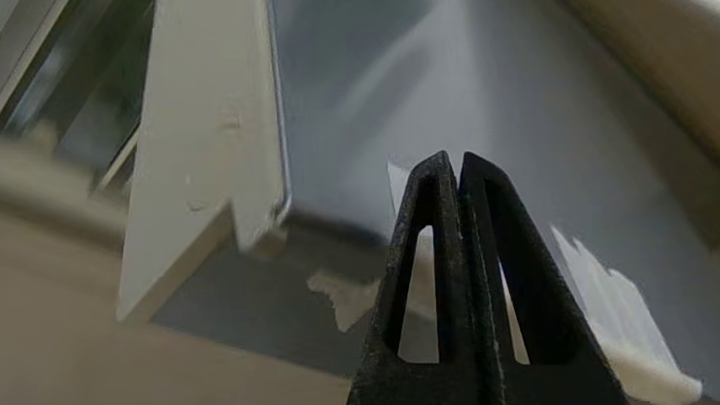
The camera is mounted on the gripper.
Input: Estimate the camera's range to pixel 109,161.
A: 80.0 centimeters
B: 7.7 centimeters
C: 16.8 centimeters
D: 36.7 centimeters
Output: A
Input: Estimate the camera's range to pixel 130,42.
A: 154.0 centimeters
B: 330.5 centimeters
C: 71.7 centimeters
D: 33.4 centimeters
Output: C
Input: Estimate the camera's range to pixel 677,164.
A: 47.3 centimeters
B: 97.0 centimeters
Output: B
Input: Estimate the camera's range to pixel 100,193.
A: 82.4 centimeters
B: 50.4 centimeters
Output: A
